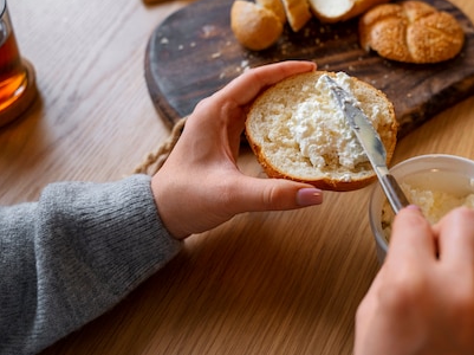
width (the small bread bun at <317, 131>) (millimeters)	97
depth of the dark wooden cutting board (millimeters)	769
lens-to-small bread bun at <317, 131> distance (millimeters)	576
